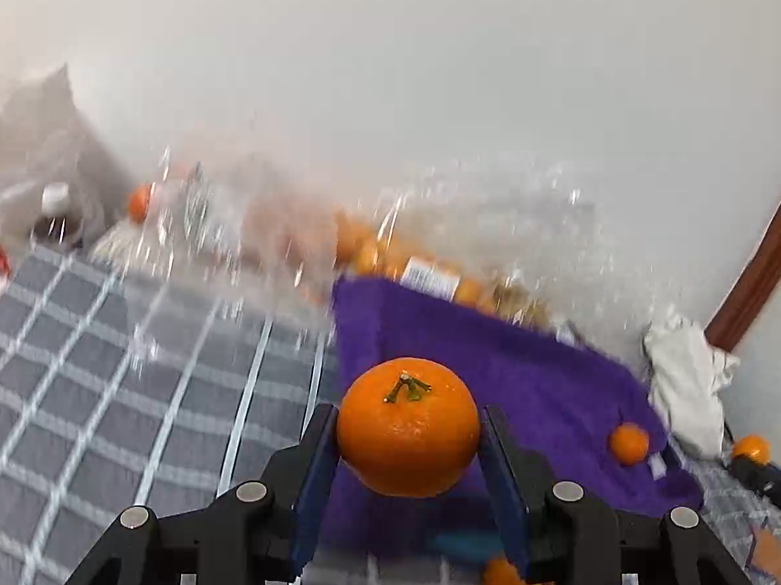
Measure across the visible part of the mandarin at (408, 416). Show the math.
True span ~ 4.1 cm
Endpoints: (404, 497), (412, 357)
Apparent span = sqrt((412 - 404)**2 + (497 - 357)**2) = 140 px
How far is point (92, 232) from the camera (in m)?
0.323
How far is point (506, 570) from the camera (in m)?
0.185
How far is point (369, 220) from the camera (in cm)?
42.2
